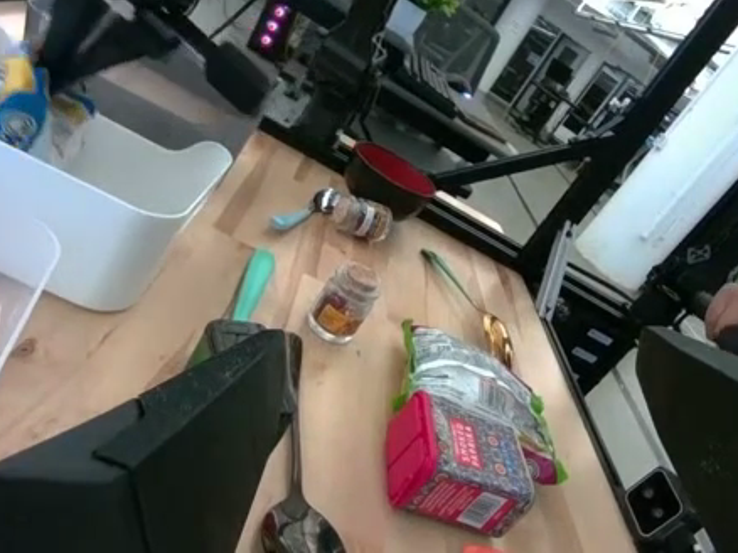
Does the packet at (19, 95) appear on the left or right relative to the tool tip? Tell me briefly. That's left.
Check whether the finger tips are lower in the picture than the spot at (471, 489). No.
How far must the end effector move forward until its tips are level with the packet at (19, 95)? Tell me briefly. 217 millimetres more.
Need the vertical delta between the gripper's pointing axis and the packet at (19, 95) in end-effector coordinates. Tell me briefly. Estimate: 36 millimetres up.
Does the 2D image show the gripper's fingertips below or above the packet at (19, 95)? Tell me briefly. The gripper's fingertips appear below the packet at (19, 95) in the 2D image.
